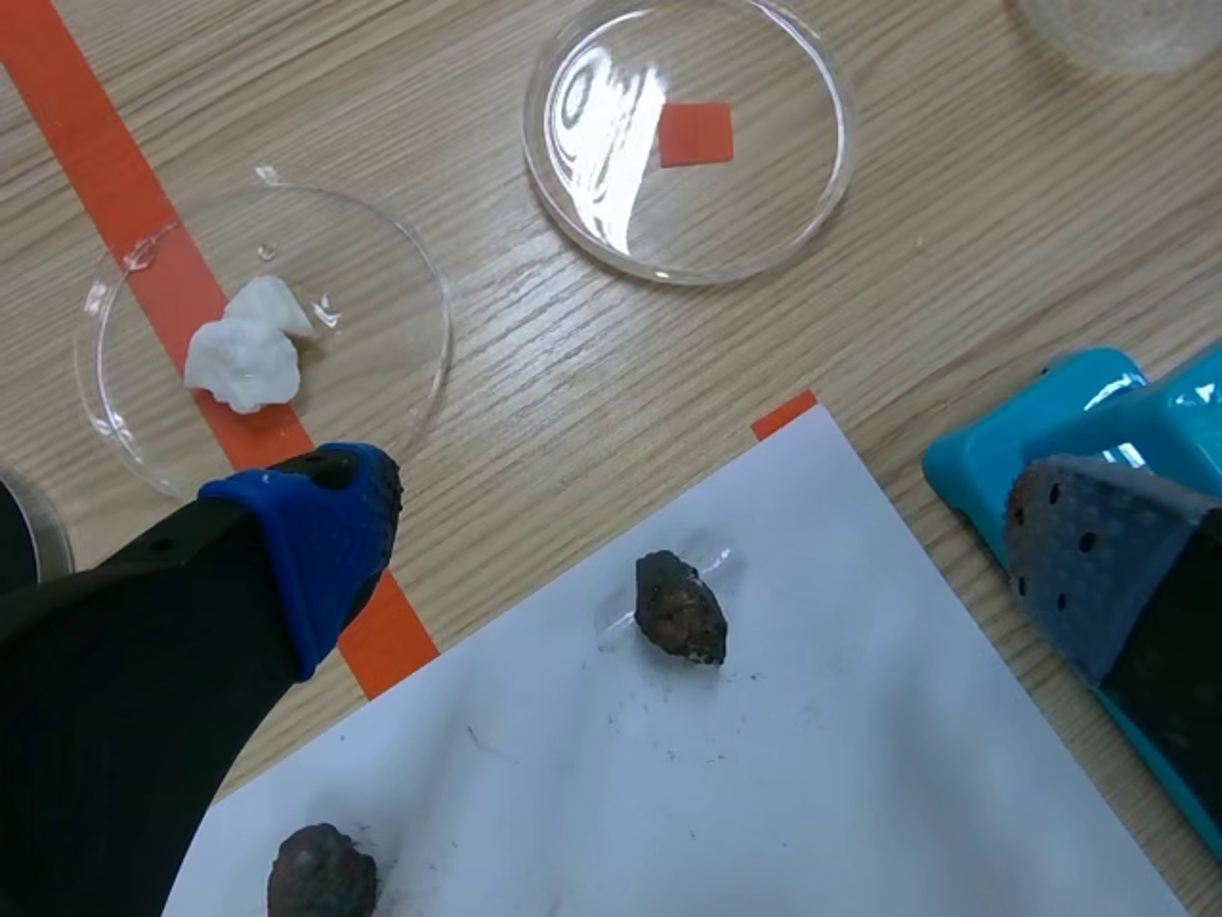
In this picture, how far from the camera is the white paper sheet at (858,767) (inches)?
Answer: Estimated at 7.1 inches.
For a two-finger grasp, how wide is the rough dark brown mineral (inches)?
Answer: Maybe 0.8 inches.
If I drew a straight line from the white paper sheet to the rough dark brown mineral at (676,608), how long would it be (inches)?
Answer: roughly 2.4 inches
